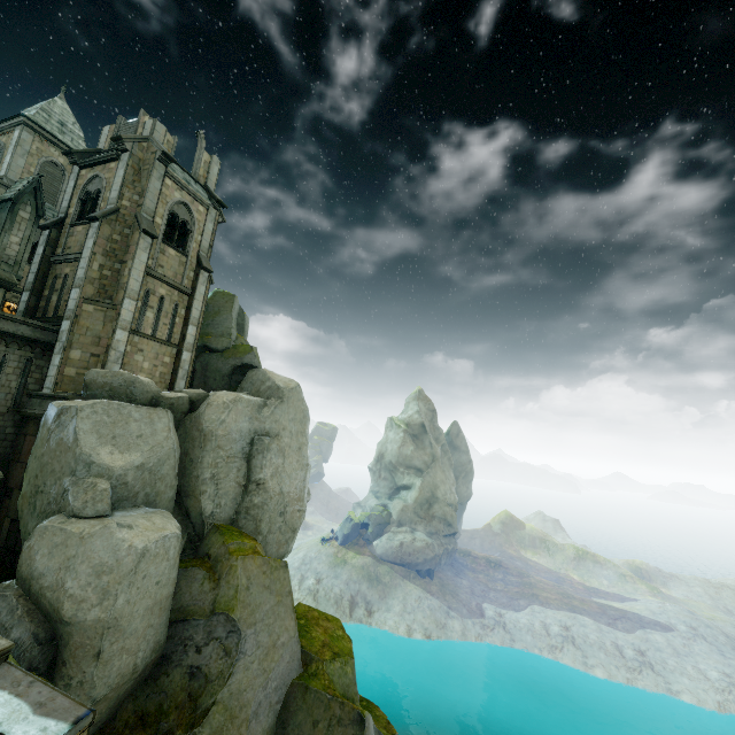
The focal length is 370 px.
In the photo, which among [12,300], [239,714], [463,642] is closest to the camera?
[239,714]

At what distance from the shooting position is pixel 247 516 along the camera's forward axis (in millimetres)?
19297

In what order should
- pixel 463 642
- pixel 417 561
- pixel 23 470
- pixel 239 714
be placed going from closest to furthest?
pixel 239 714 → pixel 23 470 → pixel 463 642 → pixel 417 561

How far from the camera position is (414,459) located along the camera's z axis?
64.5 meters

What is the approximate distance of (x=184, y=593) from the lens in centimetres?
1502

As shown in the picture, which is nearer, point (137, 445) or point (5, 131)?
point (137, 445)

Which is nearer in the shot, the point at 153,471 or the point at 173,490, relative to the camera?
the point at 153,471

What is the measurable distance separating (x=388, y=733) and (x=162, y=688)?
35.9 feet

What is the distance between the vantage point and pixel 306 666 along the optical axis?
16562mm

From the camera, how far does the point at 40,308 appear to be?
19.8 meters

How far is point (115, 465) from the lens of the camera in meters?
14.6

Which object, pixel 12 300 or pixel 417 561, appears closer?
pixel 12 300

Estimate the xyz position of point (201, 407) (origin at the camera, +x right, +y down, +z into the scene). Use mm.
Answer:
(-8954, 2138, 19828)

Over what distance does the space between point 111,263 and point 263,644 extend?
772 inches

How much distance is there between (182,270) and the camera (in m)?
22.5

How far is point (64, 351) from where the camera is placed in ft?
57.5

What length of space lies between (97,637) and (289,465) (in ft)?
38.6

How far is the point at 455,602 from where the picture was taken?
4884 cm

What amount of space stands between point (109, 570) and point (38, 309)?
15544 millimetres

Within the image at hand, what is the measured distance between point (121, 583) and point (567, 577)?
74.9 metres

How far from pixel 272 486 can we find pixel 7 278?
50.3 ft

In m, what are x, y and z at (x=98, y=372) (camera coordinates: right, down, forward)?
(-12.39, 0.24, 16.91)

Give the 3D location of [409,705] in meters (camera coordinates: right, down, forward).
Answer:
(4.12, 33.25, 36.12)
